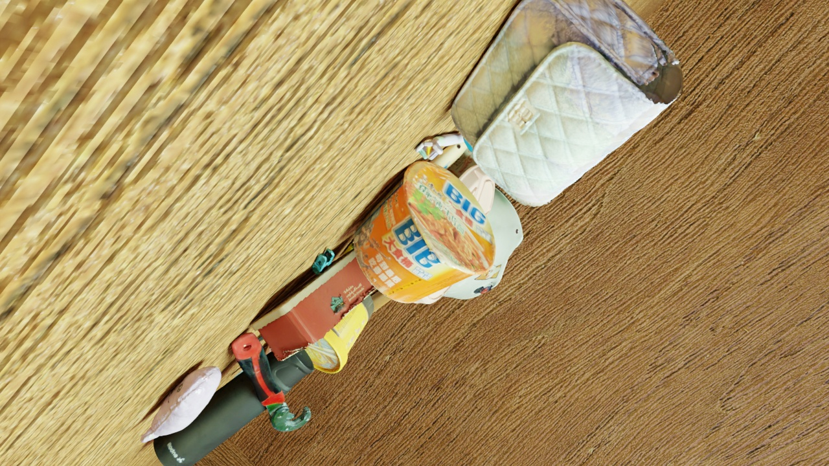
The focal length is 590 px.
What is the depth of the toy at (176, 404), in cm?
65.0
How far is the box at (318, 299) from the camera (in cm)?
74.2
